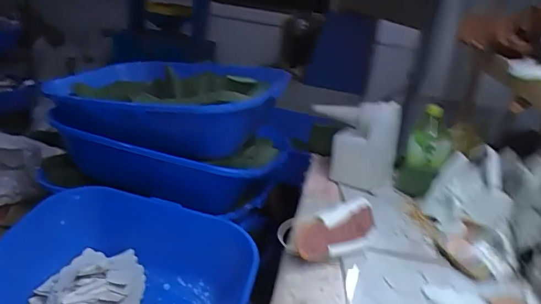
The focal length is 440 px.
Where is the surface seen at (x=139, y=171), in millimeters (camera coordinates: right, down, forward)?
(-321, 48, 1072)

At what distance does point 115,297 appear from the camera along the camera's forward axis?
2.931 ft

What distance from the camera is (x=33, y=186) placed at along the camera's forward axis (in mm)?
1302

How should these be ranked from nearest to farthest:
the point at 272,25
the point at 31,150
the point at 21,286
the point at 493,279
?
1. the point at 493,279
2. the point at 21,286
3. the point at 31,150
4. the point at 272,25

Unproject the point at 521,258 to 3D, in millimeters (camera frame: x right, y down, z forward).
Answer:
(398, 168, 694)

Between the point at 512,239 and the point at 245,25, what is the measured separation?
2.294 meters

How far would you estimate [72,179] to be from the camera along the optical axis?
1.159 m

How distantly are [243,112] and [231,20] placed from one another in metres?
1.942

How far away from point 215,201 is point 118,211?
0.251 m

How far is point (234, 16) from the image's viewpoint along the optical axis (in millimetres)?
2751

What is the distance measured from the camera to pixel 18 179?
131.5 centimetres

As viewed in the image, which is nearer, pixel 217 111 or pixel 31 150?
pixel 217 111

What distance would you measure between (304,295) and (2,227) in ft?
3.501

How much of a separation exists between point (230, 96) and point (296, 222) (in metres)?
0.414

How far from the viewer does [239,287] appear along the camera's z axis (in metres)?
1.004

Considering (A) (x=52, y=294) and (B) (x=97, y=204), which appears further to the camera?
(B) (x=97, y=204)

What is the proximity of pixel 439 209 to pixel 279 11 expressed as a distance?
2.104 meters

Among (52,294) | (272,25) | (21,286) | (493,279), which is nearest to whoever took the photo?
(493,279)

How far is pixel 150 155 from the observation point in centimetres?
101.7

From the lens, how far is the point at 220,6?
2.773 m

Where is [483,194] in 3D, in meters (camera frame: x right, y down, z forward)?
(0.387, 0.077, 0.793)

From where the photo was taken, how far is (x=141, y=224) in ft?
3.398

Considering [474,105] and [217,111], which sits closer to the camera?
[217,111]
